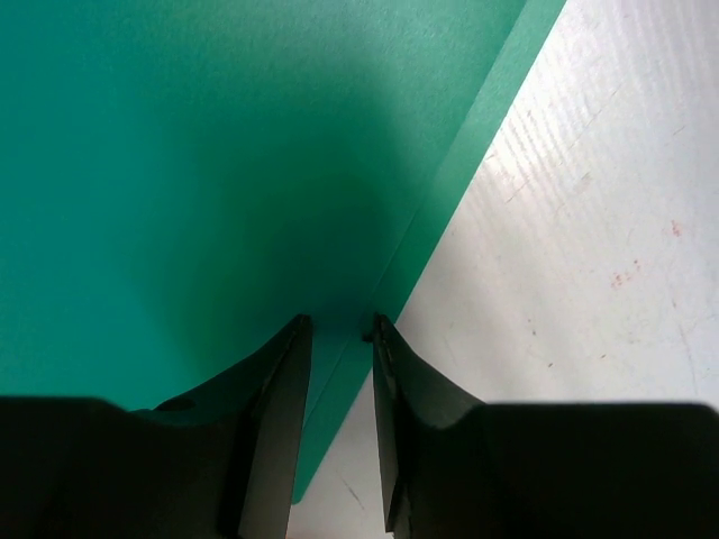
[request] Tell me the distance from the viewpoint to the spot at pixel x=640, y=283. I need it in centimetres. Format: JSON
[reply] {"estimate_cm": 13.9}
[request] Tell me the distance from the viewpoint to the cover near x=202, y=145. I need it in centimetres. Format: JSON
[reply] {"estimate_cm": 12.7}
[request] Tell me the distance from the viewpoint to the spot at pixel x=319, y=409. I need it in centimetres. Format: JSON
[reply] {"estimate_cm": 16.2}
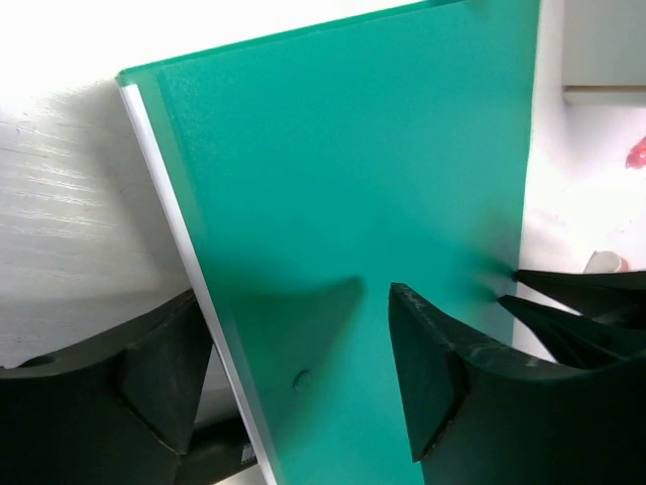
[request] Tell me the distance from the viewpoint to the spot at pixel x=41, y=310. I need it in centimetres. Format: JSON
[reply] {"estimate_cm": 11.8}
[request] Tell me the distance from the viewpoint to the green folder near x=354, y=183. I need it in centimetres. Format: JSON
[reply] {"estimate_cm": 15.3}
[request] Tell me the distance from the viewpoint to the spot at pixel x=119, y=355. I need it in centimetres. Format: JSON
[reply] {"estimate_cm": 7.9}
